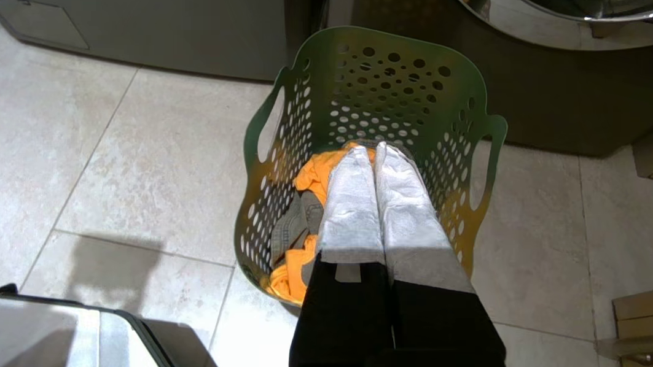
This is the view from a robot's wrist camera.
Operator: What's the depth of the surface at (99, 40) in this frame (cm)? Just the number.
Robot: 86.4
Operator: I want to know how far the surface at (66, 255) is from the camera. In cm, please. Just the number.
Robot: 75.0
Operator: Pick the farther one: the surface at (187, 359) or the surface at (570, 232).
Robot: surface at (570, 232)
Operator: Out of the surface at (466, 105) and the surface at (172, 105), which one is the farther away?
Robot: surface at (172, 105)
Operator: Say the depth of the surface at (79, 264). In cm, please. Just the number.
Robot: 74.5
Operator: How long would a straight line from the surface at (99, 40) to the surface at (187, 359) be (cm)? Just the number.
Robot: 68.5
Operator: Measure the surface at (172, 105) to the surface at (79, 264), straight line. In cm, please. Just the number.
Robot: 37.6
